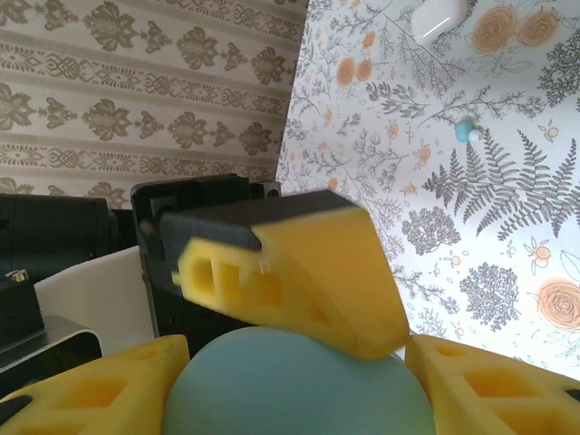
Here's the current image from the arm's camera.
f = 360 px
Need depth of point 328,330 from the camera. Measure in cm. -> about 7.7 cm
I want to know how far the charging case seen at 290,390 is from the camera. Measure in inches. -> about 2.9 in
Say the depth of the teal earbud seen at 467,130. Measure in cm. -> about 34.2 cm
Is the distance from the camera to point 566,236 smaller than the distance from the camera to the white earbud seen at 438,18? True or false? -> true
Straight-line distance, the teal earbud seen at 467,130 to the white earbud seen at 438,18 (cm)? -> about 12.0 cm
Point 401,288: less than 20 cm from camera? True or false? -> false
